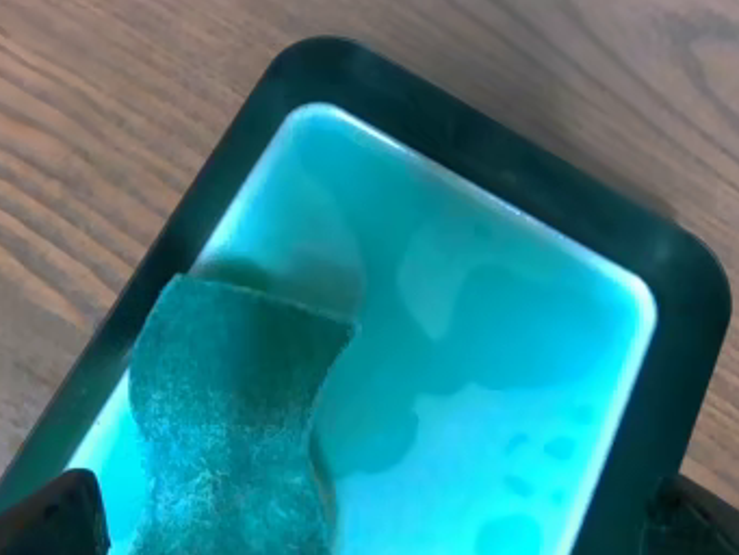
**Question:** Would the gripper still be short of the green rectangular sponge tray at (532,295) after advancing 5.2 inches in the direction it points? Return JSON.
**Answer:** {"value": true}

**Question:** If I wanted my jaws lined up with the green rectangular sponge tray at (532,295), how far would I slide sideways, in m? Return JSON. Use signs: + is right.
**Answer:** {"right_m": 0.061}

